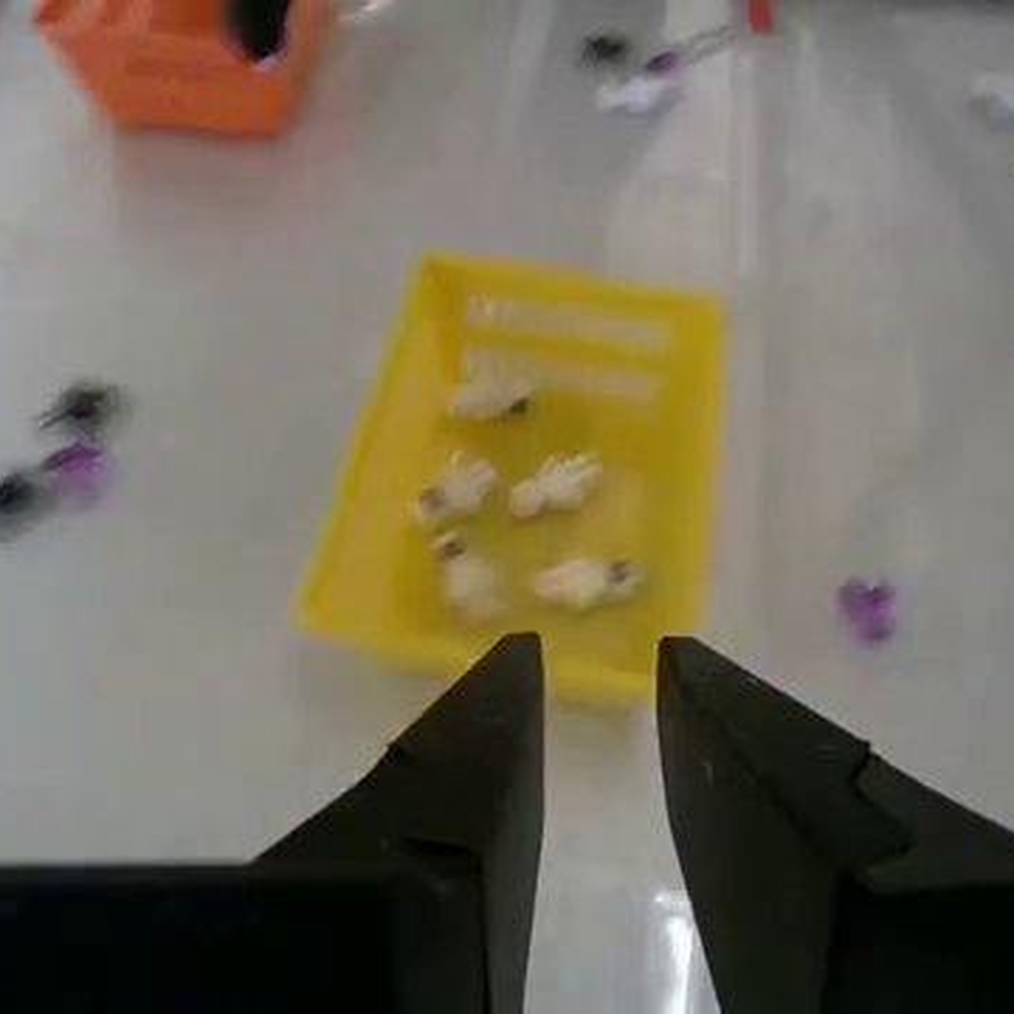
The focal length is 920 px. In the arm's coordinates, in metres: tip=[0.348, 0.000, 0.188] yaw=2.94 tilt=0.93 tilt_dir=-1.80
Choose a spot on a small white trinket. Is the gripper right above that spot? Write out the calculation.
Small white trinket: at (559, 488)
Where the gripper would land: (536, 936)
Error right in the image ≈ 0.009 m
Error up in the image ≈ 0.148 m
Image right, in the arm's axes = (cos(yaw), sin(yaw)) = (cos(2.94), sin(2.94)) = (-0.980, 0.200)
Image up, in the arm's axes = (-sin(yaw), cos(yaw)) = (-0.200, -0.980)
Move = error right × image right + error up × image up = 0.009 × (-0.980, 0.200) + 0.148 × (-0.200, -0.980) = (-0.038, -0.143) m
New position = tip + move = (0.348, 0.000) + (-0.038, -0.143) = (0.310, -0.143) m
Distance to move = √((-0.038)² + (-0.143)²) = 0.148 m
Lined up (within 0.02 m)? 0.148 ≥ 0.02, so no
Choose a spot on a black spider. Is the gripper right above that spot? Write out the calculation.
Black spider: at (83, 409)
Where the gripper would land: (536, 936)
Error right in the image ≈ -0.178 m
Error up in the image ≈ 0.189 m
Image right, in the arm's axes = (cos(yaw), sin(yaw)) = (cos(2.94), sin(2.94)) = (-0.980, 0.200)
Image up, in the arm's axes = (-sin(yaw), cos(yaw)) = (-0.200, -0.980)
Move = error right × image right + error up × image up = -0.178 × (-0.980, 0.200) + 0.189 × (-0.200, -0.980) = (0.137, -0.221) m
New position = tip + move = (0.348, 0.000) + (0.137, -0.221) = (0.485, -0.221) m
Distance to move = √(0.137² + (-0.221)²) = 0.260 m
Lined up (within 0.02 m)? 0.260 ≥ 0.02, so no
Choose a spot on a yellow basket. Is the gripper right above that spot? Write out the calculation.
Yellow basket: at (590, 336)
Where the gripper would land: (536, 936)
Error right in the image ≈ 0.019 m
Error up in the image ≈ 0.200 m
Image right, in the arm's axes = (cos(yaw), sin(yaw)) = (cos(2.94), sin(2.94)) = (-0.980, 0.200)
Image up, in the arm's axes = (-sin(yaw), cos(yaw)) = (-0.200, -0.980)
Move = error right × image right + error up × image up = 0.019 × (-0.980, 0.200) + 0.200 × (-0.200, -0.980) = (-0.059, -0.192) m
New position = tip + move = (0.348, 0.000) + (-0.059, -0.192) = (0.289, -0.192) m
Distance to move = √((-0.059)² + (-0.192)²) = 0.201 m
Lined up (within 0.02 m)? 0.201 ≥ 0.02, so no
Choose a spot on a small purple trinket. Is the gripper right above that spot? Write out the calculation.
Small purple trinket: at (866, 595)
Where the gripper would land: (536, 936)
Error right in the image ≈ 0.119 m
Error up in the image ≈ 0.112 m
Image right, in the arm's axes = (cos(yaw), sin(yaw)) = (cos(2.94), sin(2.94)) = (-0.980, 0.200)
Image up, in the arm's axes = (-sin(yaw), cos(yaw)) = (-0.200, -0.980)
Move = error right × image right + error up × image up = 0.119 × (-0.980, 0.200) + 0.112 × (-0.200, -0.980) = (-0.139, -0.086) m
New position = tip + move = (0.348, 0.000) + (-0.139, -0.086) = (0.209, -0.086) m
Distance to move = √((-0.139)² + (-0.086)²) = 0.163 m
Lined up (within 0.02 m)? 0.163 ≥ 0.02, so no
